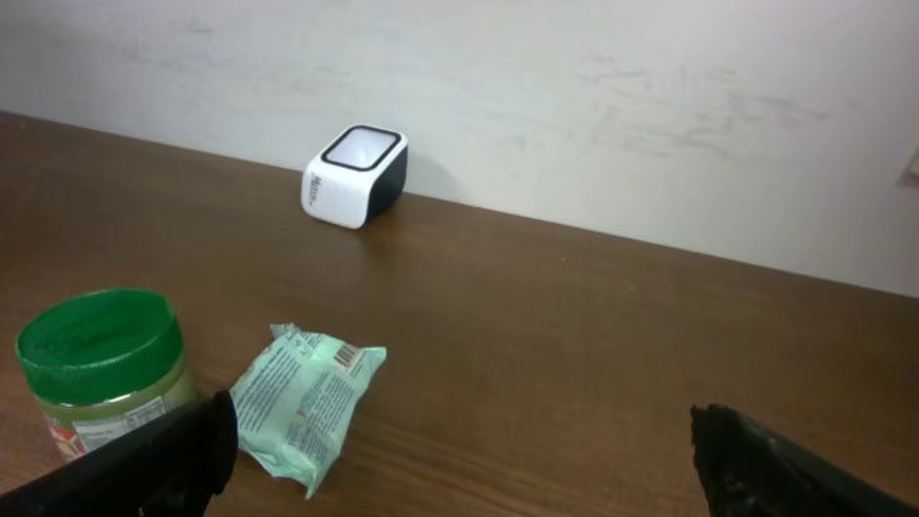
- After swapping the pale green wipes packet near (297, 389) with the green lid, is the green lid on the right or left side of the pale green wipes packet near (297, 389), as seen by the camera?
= right
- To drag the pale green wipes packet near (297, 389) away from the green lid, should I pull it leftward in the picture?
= no
